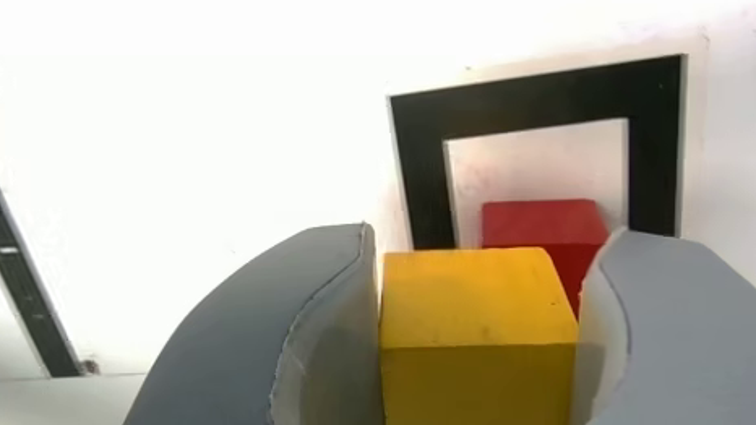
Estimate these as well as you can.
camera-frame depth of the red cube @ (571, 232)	20 cm
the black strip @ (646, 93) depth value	21 cm
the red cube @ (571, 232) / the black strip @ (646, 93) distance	5 cm
